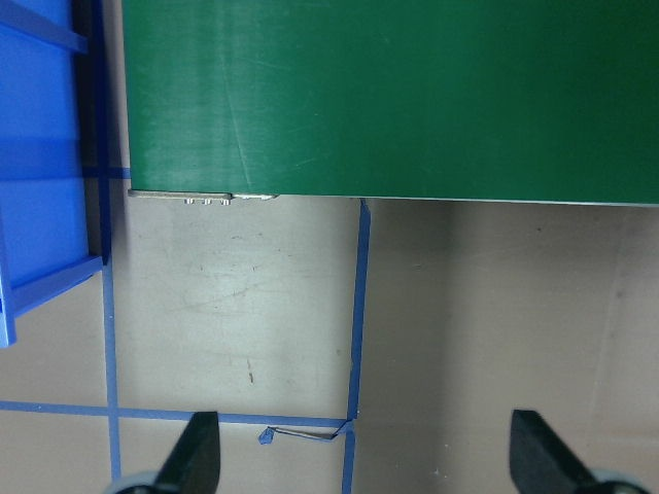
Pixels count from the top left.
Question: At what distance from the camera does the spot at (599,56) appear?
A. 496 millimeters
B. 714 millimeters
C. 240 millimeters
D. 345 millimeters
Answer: D

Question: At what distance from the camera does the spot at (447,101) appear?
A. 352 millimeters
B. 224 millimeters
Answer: A

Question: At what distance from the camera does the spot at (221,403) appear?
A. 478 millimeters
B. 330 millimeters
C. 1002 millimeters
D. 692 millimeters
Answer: A

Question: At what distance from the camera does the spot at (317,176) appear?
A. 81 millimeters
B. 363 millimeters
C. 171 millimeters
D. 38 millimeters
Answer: B

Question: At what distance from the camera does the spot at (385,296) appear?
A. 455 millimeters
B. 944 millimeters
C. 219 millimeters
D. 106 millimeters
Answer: A

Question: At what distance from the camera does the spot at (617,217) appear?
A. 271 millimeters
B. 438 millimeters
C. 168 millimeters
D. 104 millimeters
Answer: B

